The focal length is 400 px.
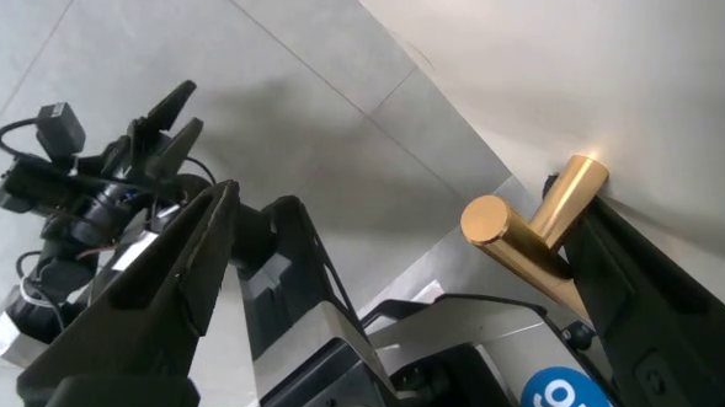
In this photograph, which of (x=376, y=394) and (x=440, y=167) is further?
(x=440, y=167)

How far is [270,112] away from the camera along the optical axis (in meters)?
0.60

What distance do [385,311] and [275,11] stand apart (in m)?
0.50

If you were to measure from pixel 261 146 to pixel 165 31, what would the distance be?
0.685 feet

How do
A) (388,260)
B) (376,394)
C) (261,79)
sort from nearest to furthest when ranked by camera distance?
1. (376,394)
2. (261,79)
3. (388,260)

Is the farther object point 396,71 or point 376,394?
point 396,71

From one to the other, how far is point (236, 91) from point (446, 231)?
0.53 meters

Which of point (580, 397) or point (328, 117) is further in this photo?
point (328, 117)

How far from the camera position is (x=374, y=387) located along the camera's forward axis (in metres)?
0.40

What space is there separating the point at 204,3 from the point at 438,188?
51.3 cm

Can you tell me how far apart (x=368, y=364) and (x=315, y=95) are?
1.270 feet

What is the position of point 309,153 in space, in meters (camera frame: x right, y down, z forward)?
(-0.088, -0.084, 0.669)

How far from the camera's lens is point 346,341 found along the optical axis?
400 millimetres

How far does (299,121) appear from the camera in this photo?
0.62 m

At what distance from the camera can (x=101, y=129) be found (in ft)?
1.77

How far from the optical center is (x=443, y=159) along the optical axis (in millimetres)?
753

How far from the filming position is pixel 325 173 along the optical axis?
70.6cm

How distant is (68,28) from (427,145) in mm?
536

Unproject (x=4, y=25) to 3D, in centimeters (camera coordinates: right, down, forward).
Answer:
(-39.5, -19.7, 43.9)

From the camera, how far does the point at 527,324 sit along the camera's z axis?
1.647 ft

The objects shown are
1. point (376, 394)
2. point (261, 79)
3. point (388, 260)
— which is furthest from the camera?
point (388, 260)

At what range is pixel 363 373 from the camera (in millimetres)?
401

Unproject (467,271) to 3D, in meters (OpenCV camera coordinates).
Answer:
(0.219, 0.141, 0.838)
